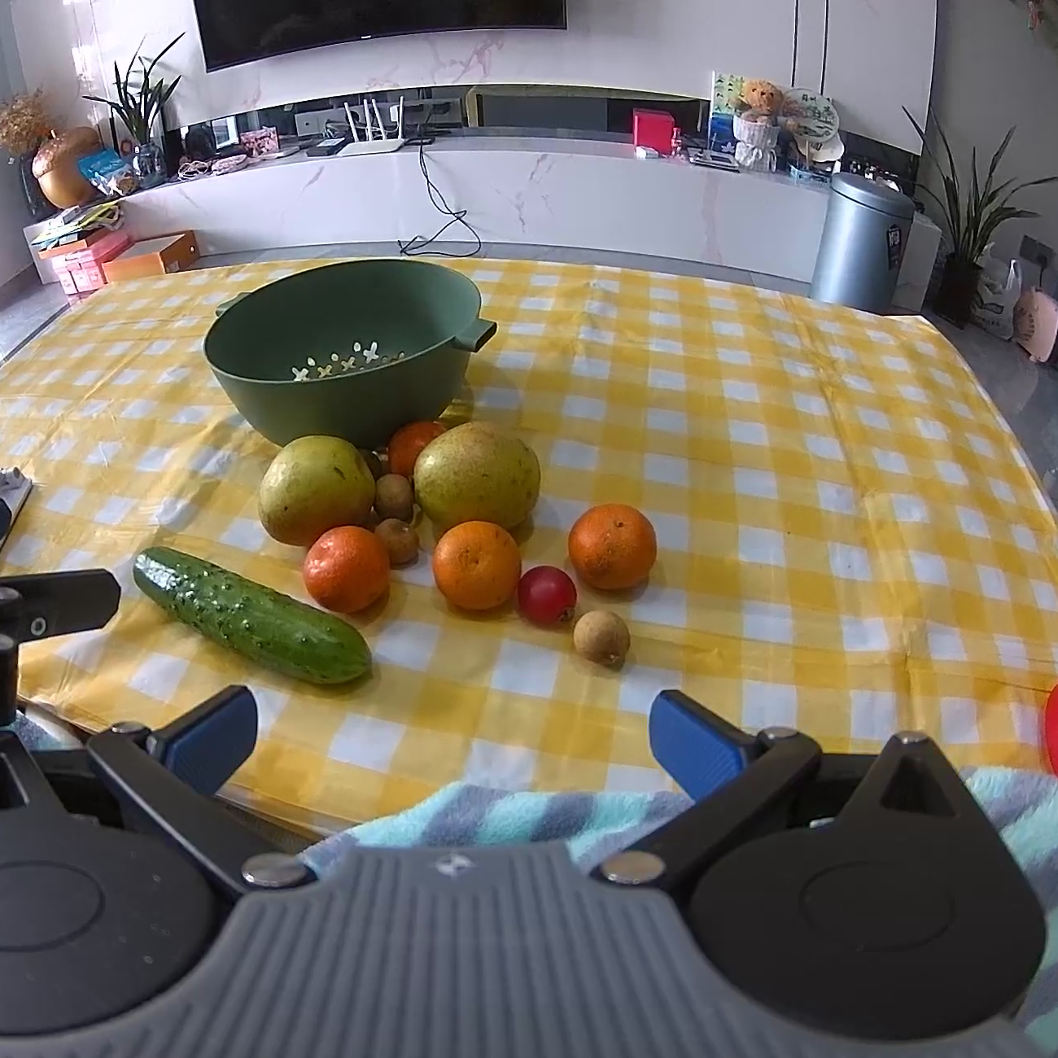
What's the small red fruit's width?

2.9 centimeters.

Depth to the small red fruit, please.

30.0 centimeters.

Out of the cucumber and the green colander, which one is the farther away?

The green colander.

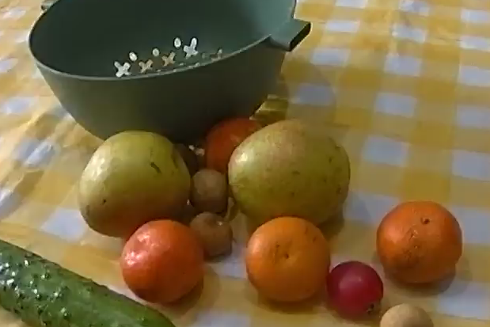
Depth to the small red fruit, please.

30.1 centimeters.

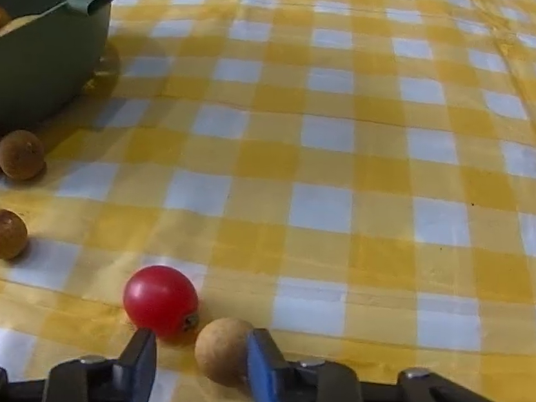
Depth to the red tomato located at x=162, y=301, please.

18.4 centimeters.

